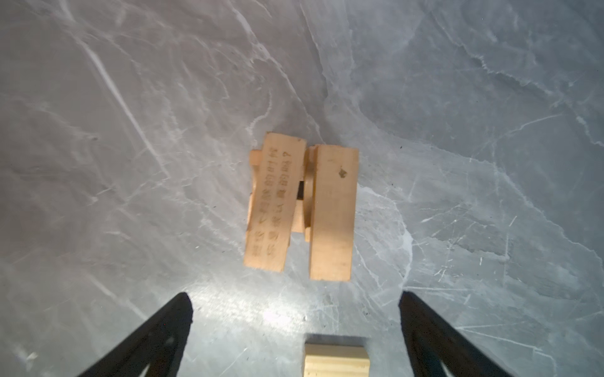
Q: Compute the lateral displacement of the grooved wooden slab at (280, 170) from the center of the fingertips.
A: About 0.7 cm left.
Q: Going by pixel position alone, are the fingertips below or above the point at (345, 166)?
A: In the image, the fingertips are below the point at (345, 166).
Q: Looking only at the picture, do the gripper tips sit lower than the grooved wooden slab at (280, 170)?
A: Yes.
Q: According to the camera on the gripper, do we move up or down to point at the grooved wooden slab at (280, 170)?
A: The gripper should go up.
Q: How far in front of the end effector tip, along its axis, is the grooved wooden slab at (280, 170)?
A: 5.1 cm forward.
